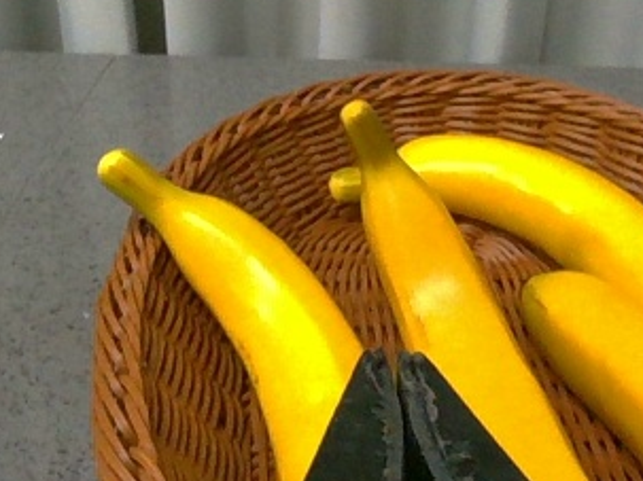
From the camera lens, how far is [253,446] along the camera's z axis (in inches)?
11.45

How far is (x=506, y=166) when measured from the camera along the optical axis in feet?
1.245

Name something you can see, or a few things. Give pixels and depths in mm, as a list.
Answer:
- banana basket [145,407]: 230 mm

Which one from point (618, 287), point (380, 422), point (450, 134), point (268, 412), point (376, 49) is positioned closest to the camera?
point (380, 422)

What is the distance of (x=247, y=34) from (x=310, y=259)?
1.047 ft

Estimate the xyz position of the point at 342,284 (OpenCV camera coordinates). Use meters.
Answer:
(0.009, 0.018, 0.360)

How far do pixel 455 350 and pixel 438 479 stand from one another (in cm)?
19.1

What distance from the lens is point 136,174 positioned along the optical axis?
0.940ft

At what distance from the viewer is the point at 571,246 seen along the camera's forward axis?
352 millimetres

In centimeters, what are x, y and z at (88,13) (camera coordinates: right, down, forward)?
(-17.3, -16.9, 61.2)

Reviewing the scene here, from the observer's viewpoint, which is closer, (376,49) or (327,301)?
(327,301)

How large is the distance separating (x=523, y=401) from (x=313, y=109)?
19.0 centimetres

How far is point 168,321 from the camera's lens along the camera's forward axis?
0.945 feet

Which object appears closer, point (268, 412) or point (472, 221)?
point (268, 412)

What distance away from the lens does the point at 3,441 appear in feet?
0.993

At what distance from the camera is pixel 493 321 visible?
0.276 m

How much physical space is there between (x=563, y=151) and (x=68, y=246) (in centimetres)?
24.1

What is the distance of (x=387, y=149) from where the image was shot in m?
0.297
